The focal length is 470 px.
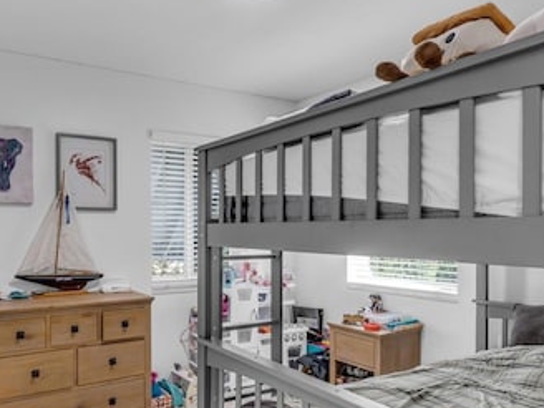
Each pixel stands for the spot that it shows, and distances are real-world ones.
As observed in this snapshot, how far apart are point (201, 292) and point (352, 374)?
7.23ft

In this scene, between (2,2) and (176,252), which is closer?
(2,2)

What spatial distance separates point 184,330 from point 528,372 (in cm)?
244

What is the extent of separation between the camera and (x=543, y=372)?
7.32ft

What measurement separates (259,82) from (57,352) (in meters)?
2.68

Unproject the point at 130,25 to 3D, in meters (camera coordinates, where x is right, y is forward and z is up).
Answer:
(-0.88, 2.78, 1.08)

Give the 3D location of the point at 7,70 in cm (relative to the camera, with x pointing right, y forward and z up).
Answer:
(-184, 302, 93)

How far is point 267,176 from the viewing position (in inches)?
68.2

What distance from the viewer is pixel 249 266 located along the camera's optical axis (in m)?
4.19

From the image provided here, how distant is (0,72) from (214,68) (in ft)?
5.12

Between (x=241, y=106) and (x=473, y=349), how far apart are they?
266 cm

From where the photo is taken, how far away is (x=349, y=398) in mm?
1283

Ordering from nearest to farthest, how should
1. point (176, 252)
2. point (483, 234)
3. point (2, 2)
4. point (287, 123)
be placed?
point (483, 234)
point (287, 123)
point (2, 2)
point (176, 252)

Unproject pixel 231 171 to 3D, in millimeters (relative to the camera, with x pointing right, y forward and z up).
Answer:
(-181, 1938, 132)

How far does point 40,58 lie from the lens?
3166 mm

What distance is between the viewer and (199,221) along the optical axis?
196 cm

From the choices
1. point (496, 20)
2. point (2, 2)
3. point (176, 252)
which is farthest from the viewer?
point (176, 252)

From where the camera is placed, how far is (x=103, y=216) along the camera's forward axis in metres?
3.42

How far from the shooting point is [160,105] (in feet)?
12.4

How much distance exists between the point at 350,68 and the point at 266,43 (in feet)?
2.81

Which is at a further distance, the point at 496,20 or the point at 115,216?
the point at 115,216

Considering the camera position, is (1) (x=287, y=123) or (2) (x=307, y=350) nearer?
(1) (x=287, y=123)

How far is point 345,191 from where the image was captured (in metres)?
1.35
